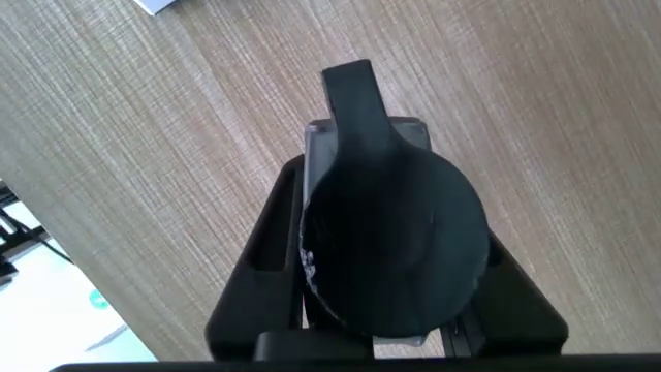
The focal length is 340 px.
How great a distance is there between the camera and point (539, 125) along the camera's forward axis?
182mm

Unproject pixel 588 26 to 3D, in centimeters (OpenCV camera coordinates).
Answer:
(13.5, -8.2, 17.4)

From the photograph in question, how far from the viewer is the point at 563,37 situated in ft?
0.57

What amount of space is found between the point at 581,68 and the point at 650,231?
0.10 m

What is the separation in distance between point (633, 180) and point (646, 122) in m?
0.03

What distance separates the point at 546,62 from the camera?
0.577ft

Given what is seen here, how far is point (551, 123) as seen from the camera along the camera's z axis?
0.18 meters

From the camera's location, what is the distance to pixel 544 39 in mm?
174

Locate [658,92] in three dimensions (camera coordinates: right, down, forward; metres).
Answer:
(0.178, -0.050, 0.180)

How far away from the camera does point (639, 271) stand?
0.20m

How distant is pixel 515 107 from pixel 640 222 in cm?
10.3

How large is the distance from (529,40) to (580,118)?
0.05 m

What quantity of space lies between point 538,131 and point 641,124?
5.7cm

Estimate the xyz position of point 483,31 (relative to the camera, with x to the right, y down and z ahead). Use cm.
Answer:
(8.1, -8.0, 17.4)

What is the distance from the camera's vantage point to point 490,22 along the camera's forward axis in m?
0.17

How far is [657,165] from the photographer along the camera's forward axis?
0.613 ft

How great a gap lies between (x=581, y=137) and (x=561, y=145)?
0.039 ft

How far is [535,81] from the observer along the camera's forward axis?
177 mm
